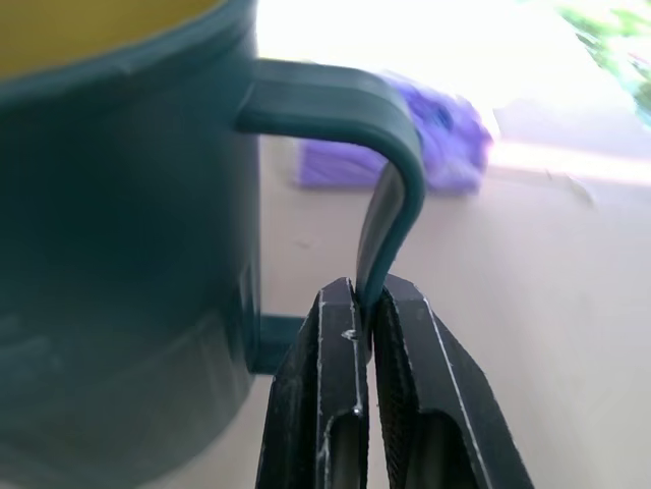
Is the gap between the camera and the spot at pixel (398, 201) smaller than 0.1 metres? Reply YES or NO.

YES.

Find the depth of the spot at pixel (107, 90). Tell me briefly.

About 0.055 metres from the camera.

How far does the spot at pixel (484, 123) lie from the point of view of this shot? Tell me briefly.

Around 0.243 metres.

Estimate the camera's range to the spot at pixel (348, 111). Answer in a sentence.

That's 0.063 metres.

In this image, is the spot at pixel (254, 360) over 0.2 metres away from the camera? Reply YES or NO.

NO.

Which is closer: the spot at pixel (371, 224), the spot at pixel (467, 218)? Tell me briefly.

The spot at pixel (371, 224), I think.

